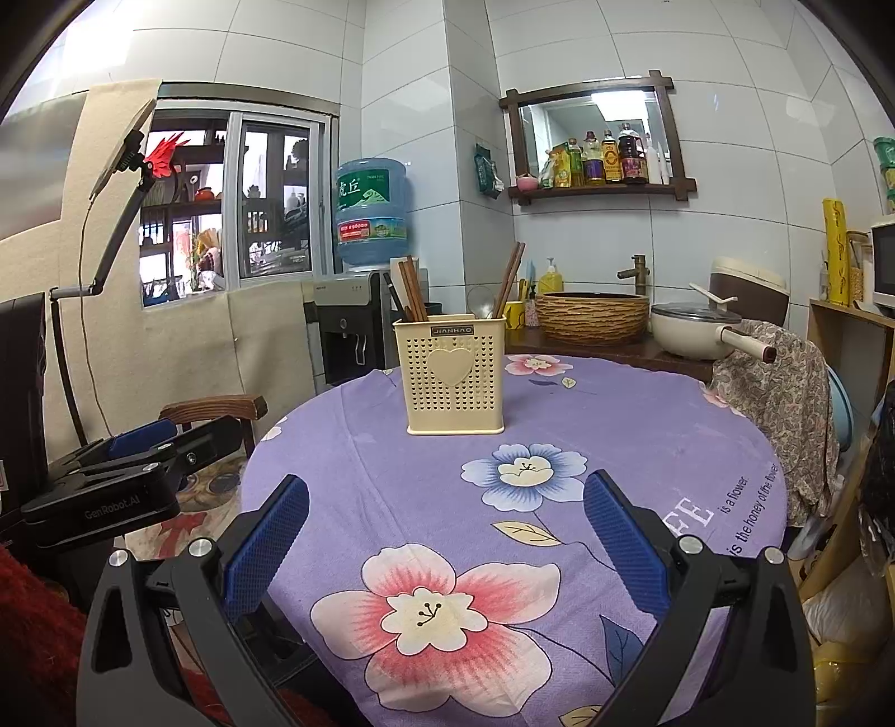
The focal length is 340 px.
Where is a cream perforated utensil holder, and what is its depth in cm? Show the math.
Location: (452, 357)
Edges: (401, 374), (502, 373)
Size in pixels = sqrt((502 - 401)^2 + (374 - 373)^2) = 101 px
Physical size: about 12.9 cm
Distance from the camera = focal length * physical size / size in pixels = 340 * 12.9 / 101 = 43.4 cm
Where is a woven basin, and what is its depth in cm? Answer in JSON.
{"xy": [601, 319], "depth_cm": 88.3}
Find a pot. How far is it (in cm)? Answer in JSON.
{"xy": [685, 329], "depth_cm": 70.4}
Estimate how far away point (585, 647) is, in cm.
14.5
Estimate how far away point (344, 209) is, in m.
1.040
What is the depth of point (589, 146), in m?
1.019
